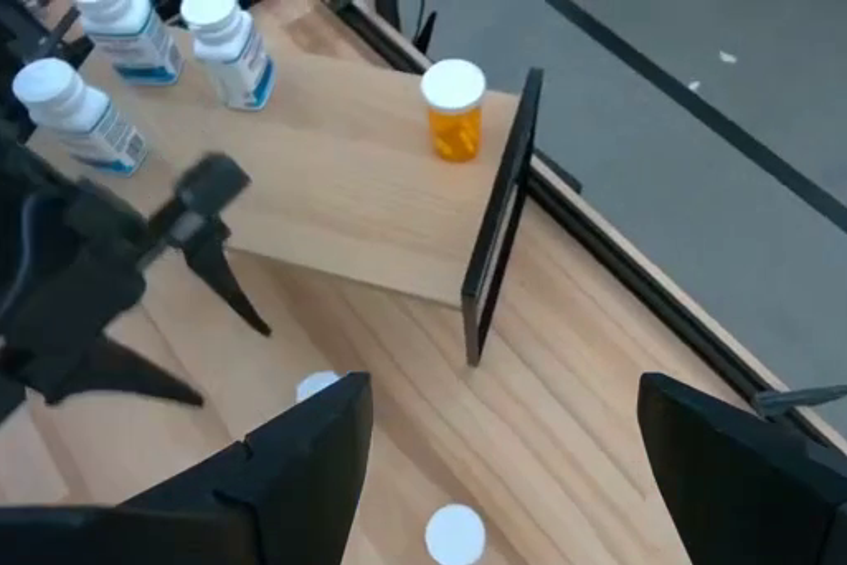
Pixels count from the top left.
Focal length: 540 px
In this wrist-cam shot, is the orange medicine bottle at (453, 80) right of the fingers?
no

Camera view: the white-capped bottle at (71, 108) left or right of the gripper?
left

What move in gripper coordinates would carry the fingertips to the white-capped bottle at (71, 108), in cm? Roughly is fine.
29 centimeters left; 5 centimeters up; 30 centimeters forward

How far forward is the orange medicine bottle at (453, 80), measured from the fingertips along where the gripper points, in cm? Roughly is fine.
31 centimeters

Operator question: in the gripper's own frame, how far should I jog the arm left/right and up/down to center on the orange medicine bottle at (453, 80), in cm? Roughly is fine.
2 centimeters left; 7 centimeters up

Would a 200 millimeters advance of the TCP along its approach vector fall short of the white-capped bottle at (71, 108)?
yes

